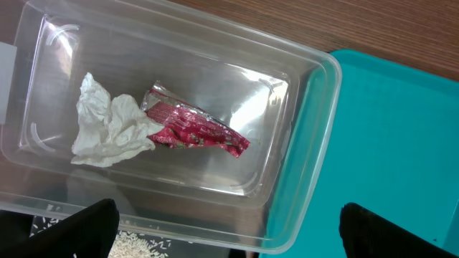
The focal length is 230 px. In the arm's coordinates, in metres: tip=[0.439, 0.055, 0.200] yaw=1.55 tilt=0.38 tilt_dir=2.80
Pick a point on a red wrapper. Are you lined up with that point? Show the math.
Red wrapper: at (193, 130)
Going straight down, the gripper lands at: (210, 145)
Offset right in the picture ≈ -0.018 m
Offset up in the picture ≈ 0.018 m
Picture right, in the arm's axes = (cos(yaw), sin(yaw)) = (cos(1.55), sin(1.55)) = (0.021, 1.000)
Picture up, in the arm's axes = (-sin(yaw), cos(yaw)) = (-1.000, 0.021)
Move = offset right × picture right + offset up × picture up = -0.018 × (0.021, 1.000) + 0.018 × (-1.000, 0.021) = (-0.018, -0.018) m
Goal = tip + move = (0.439, 0.055) + (-0.018, -0.018) = (0.421, 0.037) m
Length of the move = √((-0.018)² + (-0.018)²) = 0.025 m
Lined up (within 0.02 m)? 0.025 ≥ 0.02, so no
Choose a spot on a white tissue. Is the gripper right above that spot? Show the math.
White tissue: at (117, 126)
Going straight down, the gripper lands at: (210, 145)
Offset right in the picture ≈ -0.095 m
Offset up in the picture ≈ 0.023 m
Picture right, in the arm's axes = (cos(yaw), sin(yaw)) = (cos(1.55), sin(1.55)) = (0.021, 1.000)
Picture up, in the arm's axes = (-sin(yaw), cos(yaw)) = (-1.000, 0.021)
Move = offset right × picture right + offset up × picture up = -0.095 × (0.021, 1.000) + 0.023 × (-1.000, 0.021) = (-0.025, -0.095) m
Goal = tip + move = (0.439, 0.055) + (-0.025, -0.095) = (0.414, -0.040) m
Length of the move = √((-0.025)² + (-0.095)²) = 0.098 m
Lined up (within 0.02 m)? 0.098 ≥ 0.02, so no
